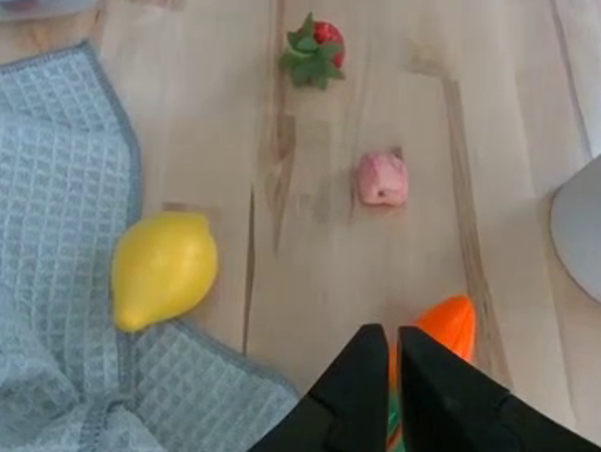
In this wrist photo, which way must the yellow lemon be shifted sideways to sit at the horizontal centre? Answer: Right
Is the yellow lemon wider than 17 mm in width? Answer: Yes
